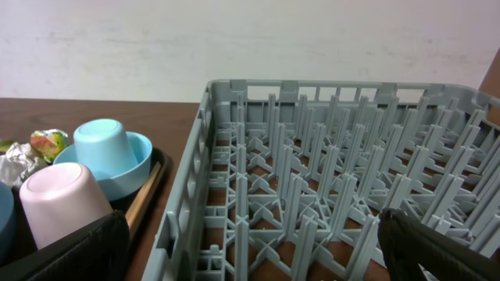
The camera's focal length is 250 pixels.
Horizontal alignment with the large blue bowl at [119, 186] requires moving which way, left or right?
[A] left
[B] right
A

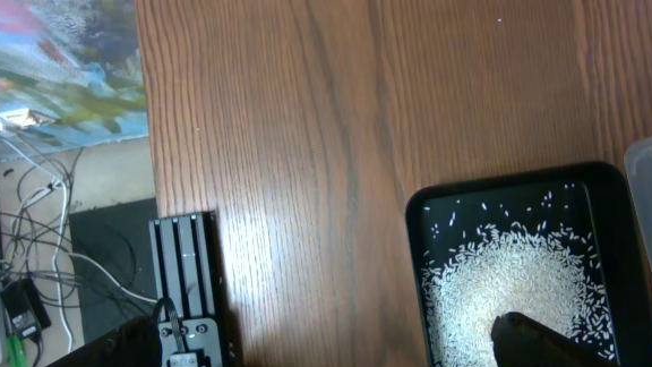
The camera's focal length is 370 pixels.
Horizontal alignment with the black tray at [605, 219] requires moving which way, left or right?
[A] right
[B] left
A

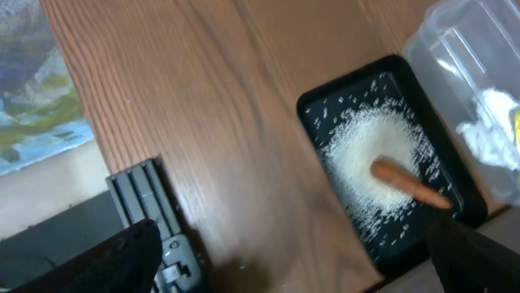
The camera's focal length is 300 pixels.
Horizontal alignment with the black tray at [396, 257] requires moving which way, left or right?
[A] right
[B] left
A

